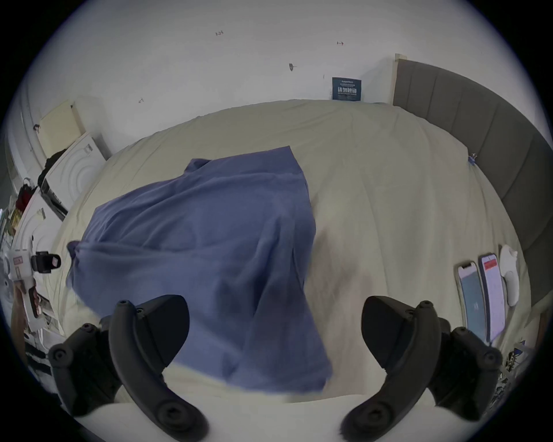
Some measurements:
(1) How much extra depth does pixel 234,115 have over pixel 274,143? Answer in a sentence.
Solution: Seen from the camera, pixel 234,115 lies further off than pixel 274,143 by about 22.2 centimetres.
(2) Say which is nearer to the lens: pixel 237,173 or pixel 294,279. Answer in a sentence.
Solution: Between pixel 237,173 and pixel 294,279, the one that comes first in depth is pixel 294,279.
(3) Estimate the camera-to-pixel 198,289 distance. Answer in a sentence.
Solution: The depth of pixel 198,289 is 17.2 centimetres.
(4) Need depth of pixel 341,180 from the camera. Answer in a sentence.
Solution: From where the picture was taken, pixel 341,180 is about 25.4 centimetres away.
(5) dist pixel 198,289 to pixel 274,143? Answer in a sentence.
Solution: Pixel 198,289 and pixel 274,143 are 33.1 centimetres apart.
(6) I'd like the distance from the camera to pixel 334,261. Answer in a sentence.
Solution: In camera coordinates, pixel 334,261 has a depth of 17.9 centimetres.
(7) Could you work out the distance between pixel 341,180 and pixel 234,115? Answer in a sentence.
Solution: The real-world distance between pixel 341,180 and pixel 234,115 is approximately 56.5 centimetres.
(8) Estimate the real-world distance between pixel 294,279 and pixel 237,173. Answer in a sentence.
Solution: Pixel 294,279 and pixel 237,173 sit about 19.8 centimetres from each other.
